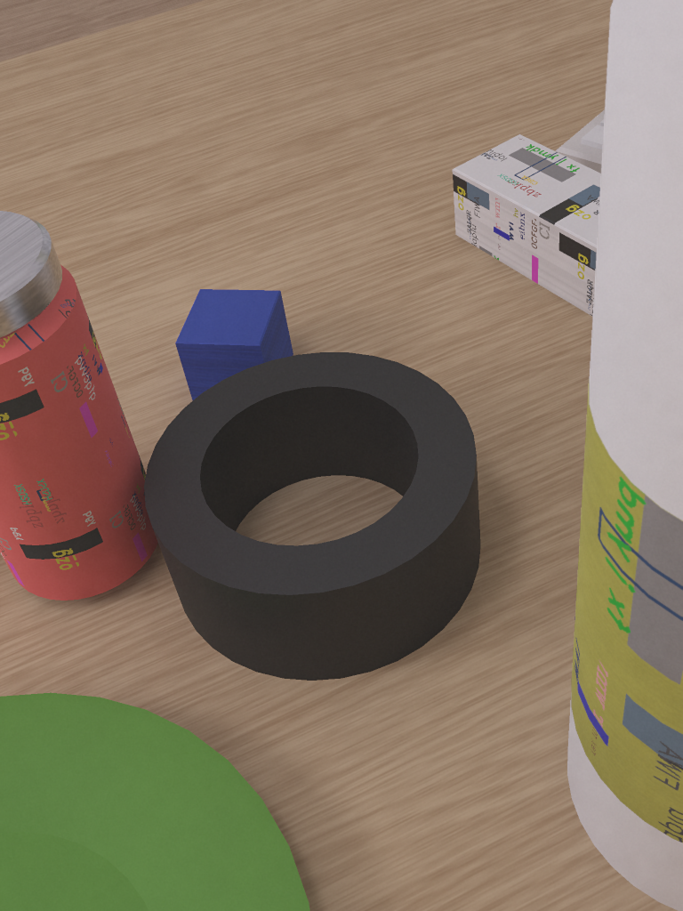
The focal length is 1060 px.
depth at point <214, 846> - 30.9 centimeters
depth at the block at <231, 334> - 43.8 centimeters
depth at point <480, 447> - 42.6 centimeters
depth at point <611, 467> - 20.5 centimeters
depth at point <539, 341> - 46.7 centimeters
